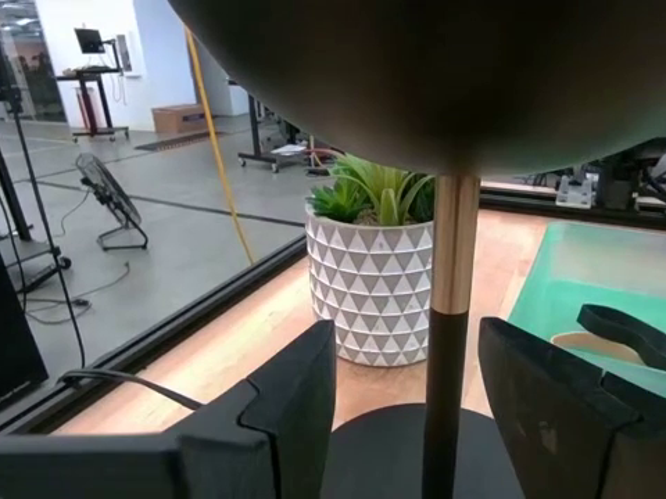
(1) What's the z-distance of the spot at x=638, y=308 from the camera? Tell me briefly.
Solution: From the lens, the spot at x=638, y=308 is about 45.2 centimetres away.
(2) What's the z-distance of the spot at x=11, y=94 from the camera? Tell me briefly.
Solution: From the lens, the spot at x=11, y=94 is about 195.0 centimetres away.
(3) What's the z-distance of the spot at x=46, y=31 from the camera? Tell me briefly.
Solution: From the lens, the spot at x=46, y=31 is about 484.5 centimetres away.
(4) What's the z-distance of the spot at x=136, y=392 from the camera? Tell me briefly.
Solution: From the lens, the spot at x=136, y=392 is about 36.4 centimetres away.
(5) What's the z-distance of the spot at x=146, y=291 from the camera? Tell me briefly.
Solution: From the lens, the spot at x=146, y=291 is about 222.8 centimetres away.
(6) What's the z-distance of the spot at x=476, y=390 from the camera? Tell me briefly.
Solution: From the lens, the spot at x=476, y=390 is about 34.0 centimetres away.
